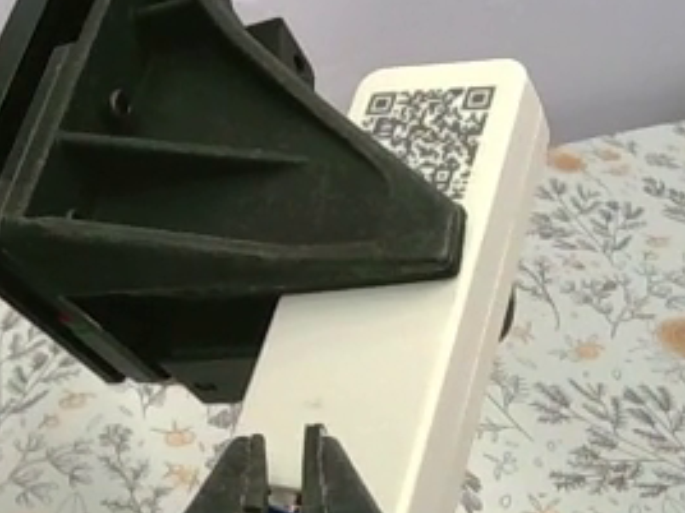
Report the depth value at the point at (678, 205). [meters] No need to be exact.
Somewhere near 0.74 m.
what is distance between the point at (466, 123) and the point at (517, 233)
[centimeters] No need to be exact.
The distance is about 2 cm.
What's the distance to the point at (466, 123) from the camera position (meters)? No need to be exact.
Looks like 0.18 m.
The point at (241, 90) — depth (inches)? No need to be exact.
Estimated at 8 in.
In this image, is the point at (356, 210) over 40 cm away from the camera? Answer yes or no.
No
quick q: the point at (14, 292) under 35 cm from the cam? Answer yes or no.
Yes
